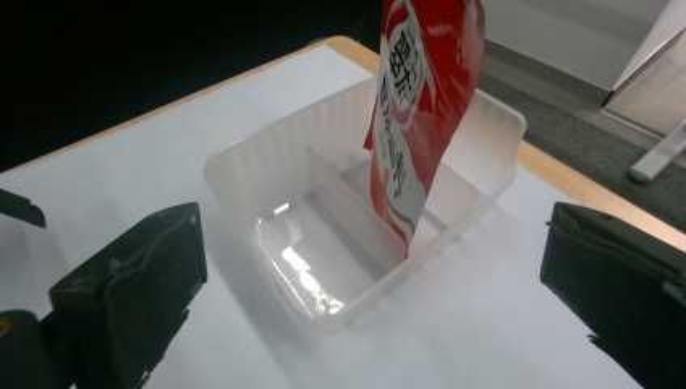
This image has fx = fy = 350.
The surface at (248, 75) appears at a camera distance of 511mm.
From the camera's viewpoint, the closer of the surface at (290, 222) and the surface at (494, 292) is the surface at (494, 292).
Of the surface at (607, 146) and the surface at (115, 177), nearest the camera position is the surface at (115, 177).
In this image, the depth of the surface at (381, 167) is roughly 266mm.
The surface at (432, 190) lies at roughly 319mm from the camera.
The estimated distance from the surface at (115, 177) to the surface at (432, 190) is 332mm.
